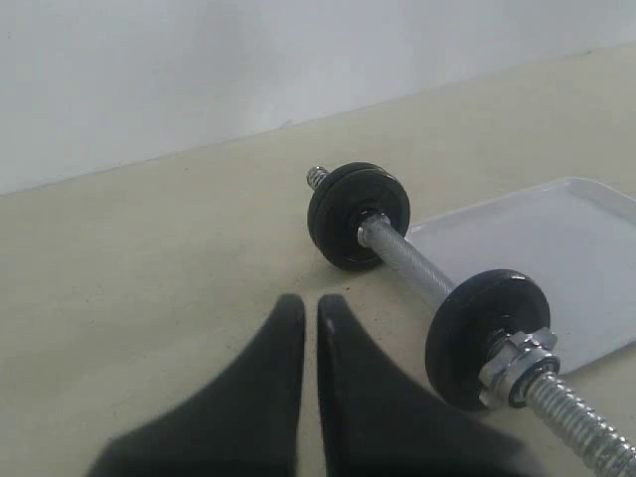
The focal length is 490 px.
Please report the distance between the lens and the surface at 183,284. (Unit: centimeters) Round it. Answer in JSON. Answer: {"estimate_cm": 44}
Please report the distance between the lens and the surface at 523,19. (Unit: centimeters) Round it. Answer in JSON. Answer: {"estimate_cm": 84}
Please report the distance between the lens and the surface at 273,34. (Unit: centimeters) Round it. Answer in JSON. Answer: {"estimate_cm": 67}
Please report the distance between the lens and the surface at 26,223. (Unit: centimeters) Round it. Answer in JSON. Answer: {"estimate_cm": 56}
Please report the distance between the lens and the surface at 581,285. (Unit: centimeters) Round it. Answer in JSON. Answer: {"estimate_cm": 40}
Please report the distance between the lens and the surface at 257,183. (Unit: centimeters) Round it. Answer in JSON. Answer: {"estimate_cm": 60}
